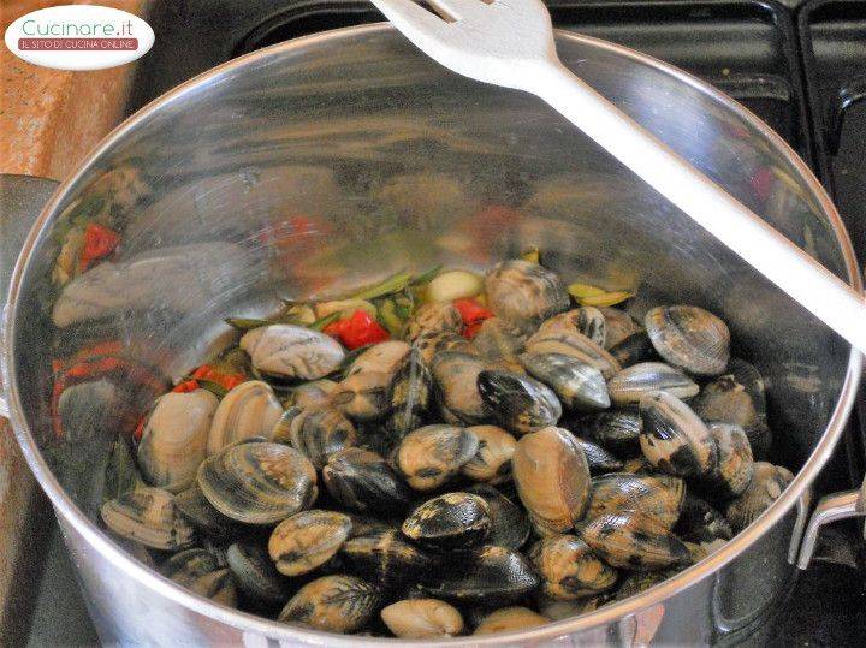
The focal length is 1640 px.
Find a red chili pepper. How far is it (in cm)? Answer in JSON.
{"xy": [357, 330], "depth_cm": 59.7}
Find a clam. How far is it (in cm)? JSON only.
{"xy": [259, 482], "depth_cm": 49.2}
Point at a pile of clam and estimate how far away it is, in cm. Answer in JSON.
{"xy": [457, 467], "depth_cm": 49.6}
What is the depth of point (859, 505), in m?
0.435
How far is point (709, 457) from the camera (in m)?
0.496
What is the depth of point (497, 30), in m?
0.529
